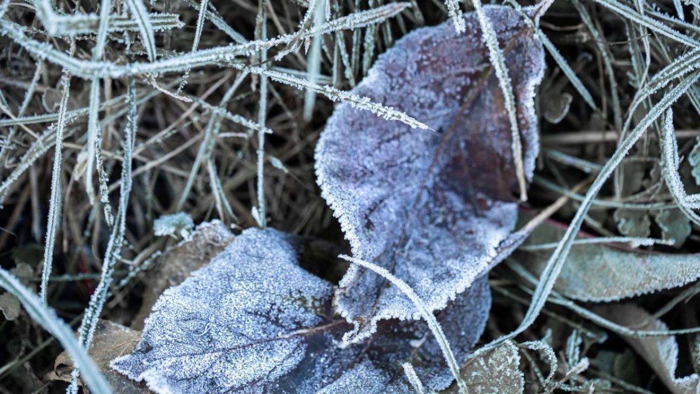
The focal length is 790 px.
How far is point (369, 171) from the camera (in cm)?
19.1
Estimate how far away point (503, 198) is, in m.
0.203
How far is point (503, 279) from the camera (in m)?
0.210
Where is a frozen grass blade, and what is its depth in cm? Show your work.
Pixel: (56, 189)
Opposite edges: (45, 302), (66, 71)
Apparent size = √((66 − 45)² + (302 − 71)²) = 232 px
Physical size ≈ 5.2 cm
Depth = focal length × physical size ÷ apparent size = 790 × 5.2 ÷ 232 = 17.7 cm
